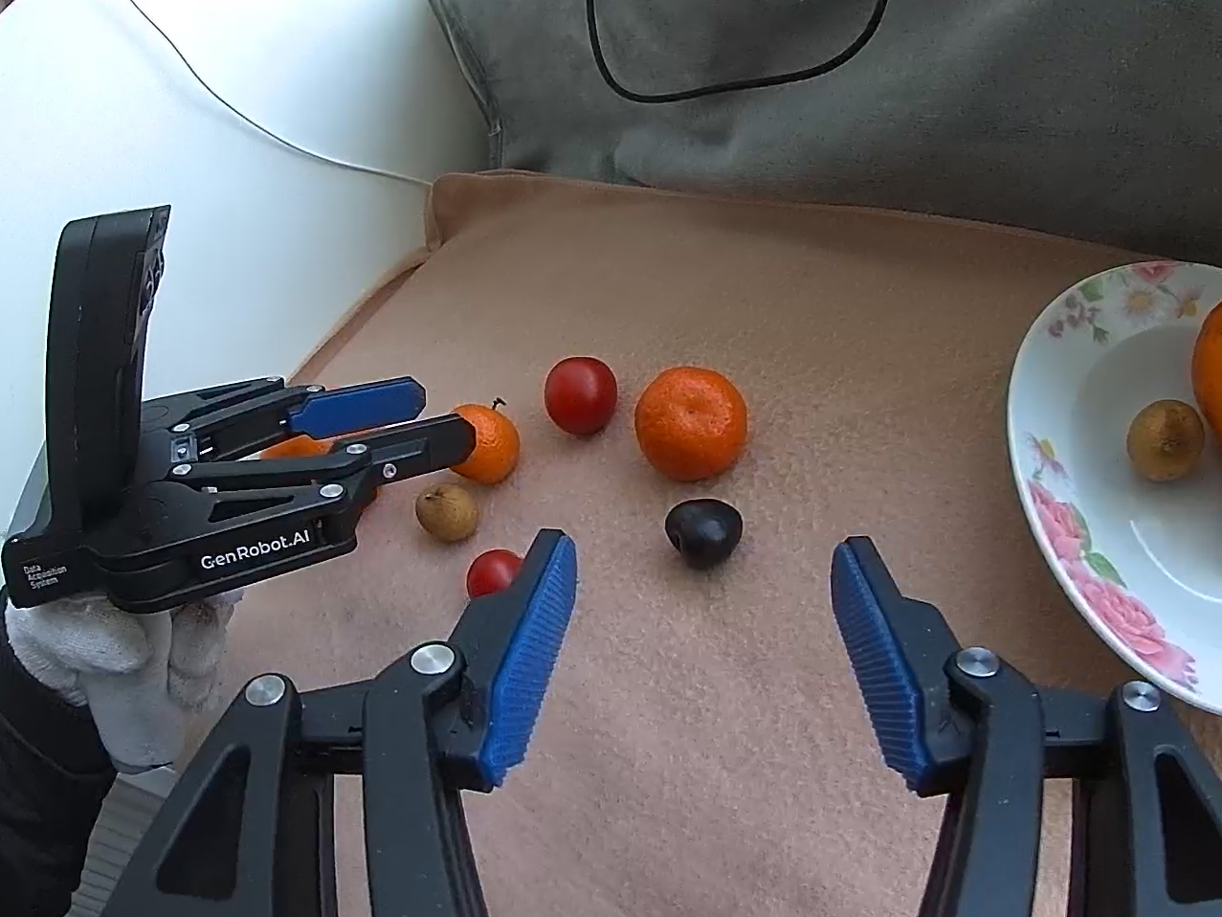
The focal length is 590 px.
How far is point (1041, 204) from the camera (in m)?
0.209
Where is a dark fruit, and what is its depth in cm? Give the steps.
Location: (701, 528)
Edge pixels: (673, 546), (739, 513)
Apparent size = sqrt((739 - 673)**2 + (546 - 513)**2) = 74 px
Real size ~ 2.3 cm
Depth = focal length * real size / apparent size = 590 * 2.3 / 74 = 18.3 cm
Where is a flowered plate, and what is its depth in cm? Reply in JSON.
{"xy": [1095, 507], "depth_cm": 14.8}
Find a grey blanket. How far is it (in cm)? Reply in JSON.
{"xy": [1122, 49], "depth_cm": 13.9}
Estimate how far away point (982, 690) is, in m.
0.066
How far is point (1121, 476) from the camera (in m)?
0.156
